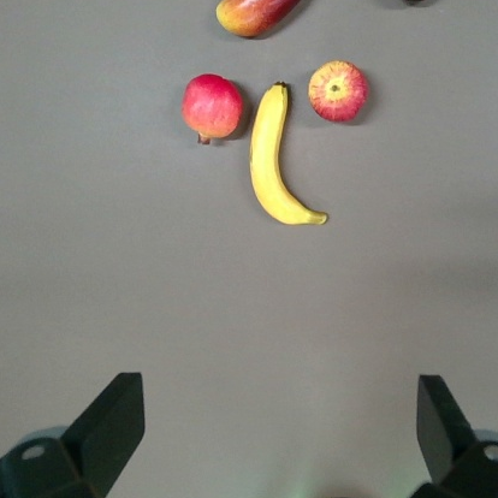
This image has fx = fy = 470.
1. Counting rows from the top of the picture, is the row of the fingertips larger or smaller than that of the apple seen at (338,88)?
larger
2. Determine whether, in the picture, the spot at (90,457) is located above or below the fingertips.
below
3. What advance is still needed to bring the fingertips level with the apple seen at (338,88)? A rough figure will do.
0.41 m
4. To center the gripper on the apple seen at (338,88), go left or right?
right
